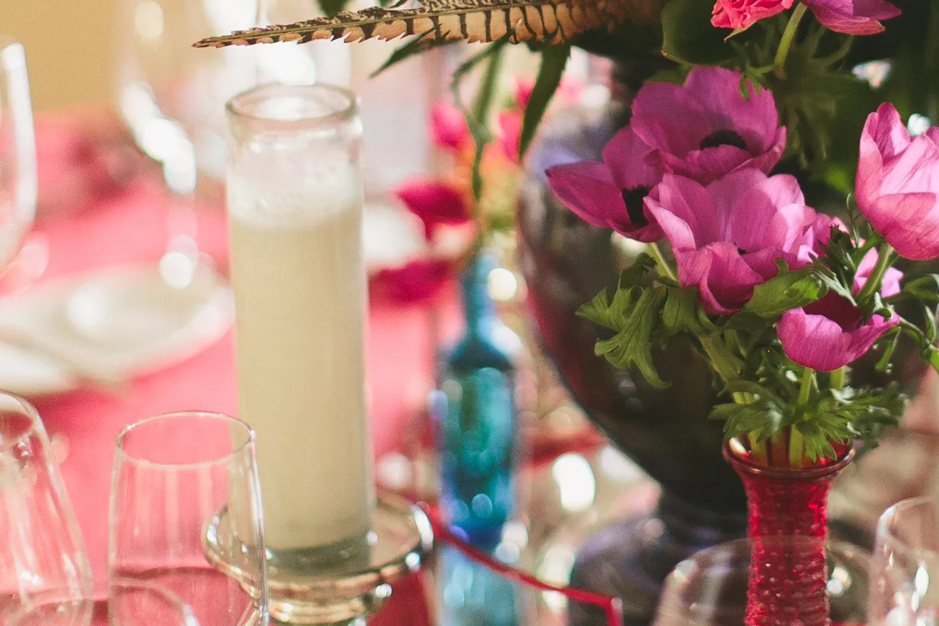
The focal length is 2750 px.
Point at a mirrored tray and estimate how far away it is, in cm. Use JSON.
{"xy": [599, 490], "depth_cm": 136.2}
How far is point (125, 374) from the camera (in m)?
1.452
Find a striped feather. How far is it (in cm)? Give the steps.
Position in the image: (434, 21)
Endpoints: (201, 41), (597, 13)
Apparent span = sqrt((597 - 201)**2 + (41 - 13)**2) = 397 px
True span ~ 15.2 cm
Depth = focal length * true span / apparent span = 2750 * 15.2 / 397 = 105.3 cm
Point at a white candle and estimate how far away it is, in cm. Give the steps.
Position in the image: (300, 311)
Endpoints: (288, 89), (315, 544)
Apparent span = sqrt((315 - 288)**2 + (544 - 89)**2) = 456 px
True span ~ 19.3 cm
Depth = focal length * true span / apparent span = 2750 * 19.3 / 456 = 116.4 cm
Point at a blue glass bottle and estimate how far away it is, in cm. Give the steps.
Position in the image: (478, 414)
Endpoints: (478, 546), (483, 255)
Apparent span = sqrt((483 - 478)**2 + (546 - 255)**2) = 291 px
True span ~ 14.2 cm
Depth = focal length * true span / apparent span = 2750 * 14.2 / 291 = 134.2 cm
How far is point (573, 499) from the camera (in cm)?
135.5
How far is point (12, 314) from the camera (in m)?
1.523
